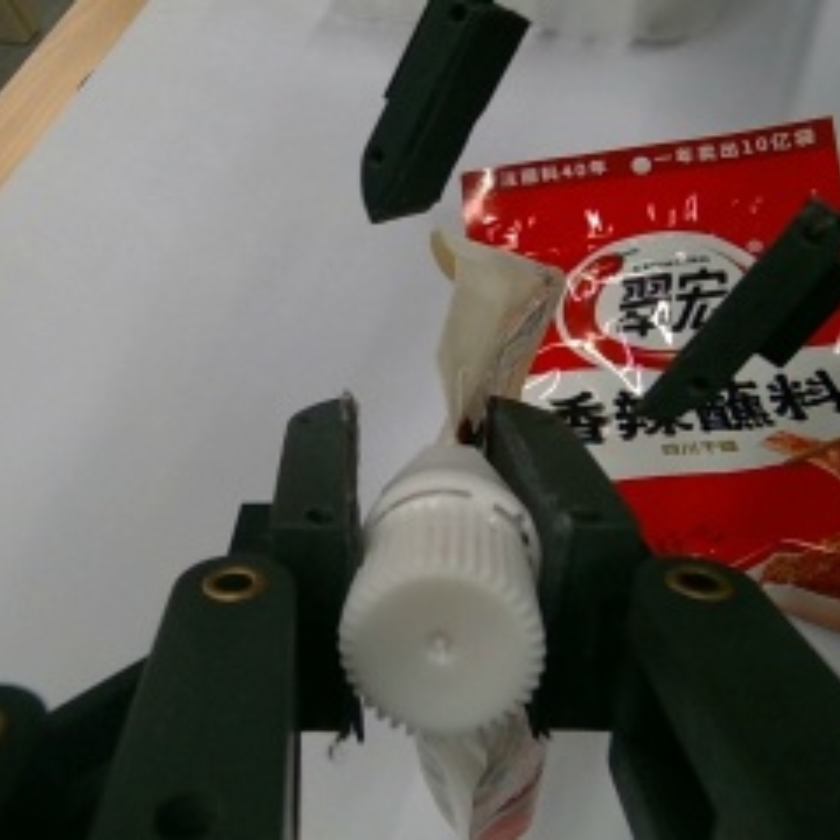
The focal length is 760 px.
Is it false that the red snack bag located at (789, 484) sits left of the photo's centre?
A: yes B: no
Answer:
A
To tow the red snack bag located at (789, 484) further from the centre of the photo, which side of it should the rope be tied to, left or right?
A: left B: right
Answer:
B
